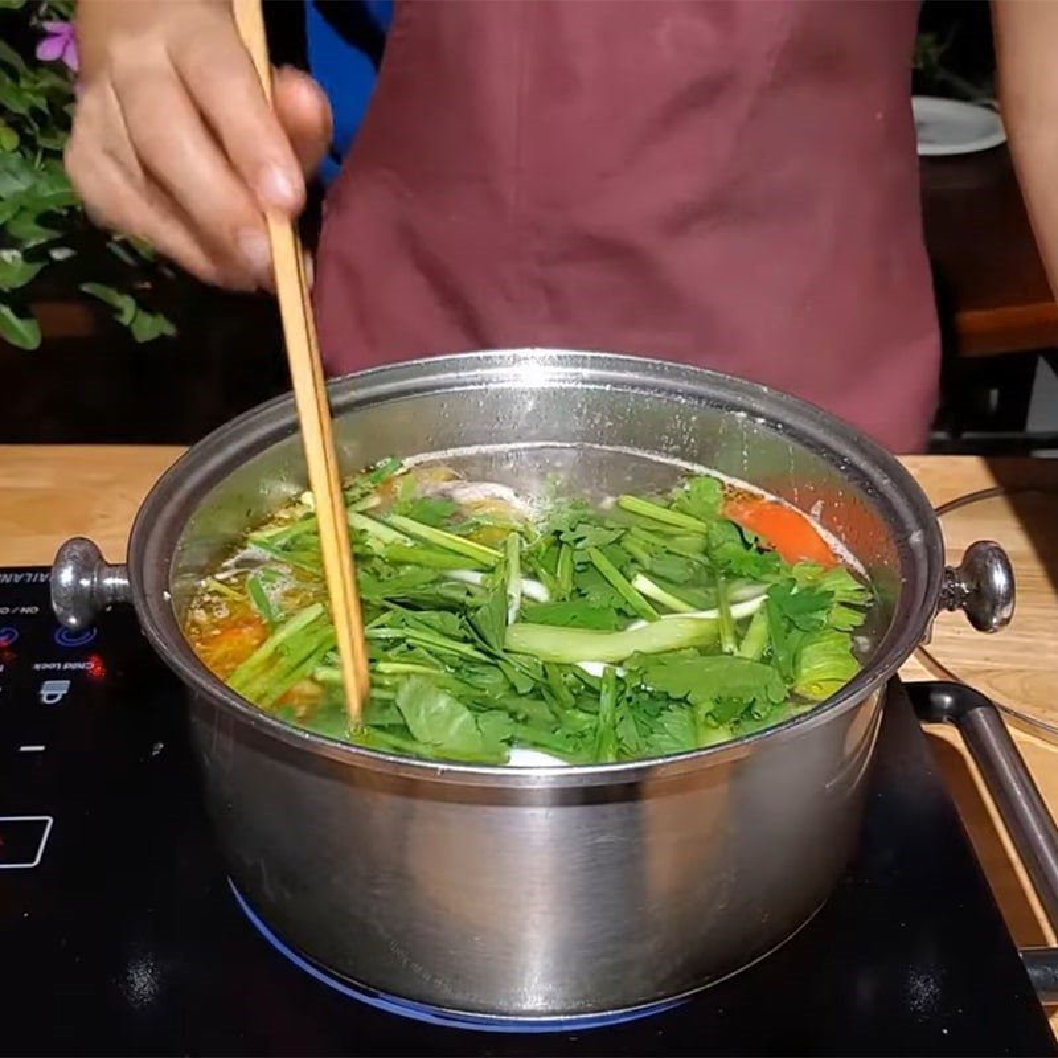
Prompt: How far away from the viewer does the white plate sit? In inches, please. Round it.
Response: approx. 65 inches

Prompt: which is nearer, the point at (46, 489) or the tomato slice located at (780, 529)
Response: the tomato slice located at (780, 529)

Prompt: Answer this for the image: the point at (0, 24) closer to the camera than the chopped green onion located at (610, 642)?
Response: no

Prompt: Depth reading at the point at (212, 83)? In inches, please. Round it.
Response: approx. 31 inches

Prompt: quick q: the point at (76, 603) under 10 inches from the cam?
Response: no

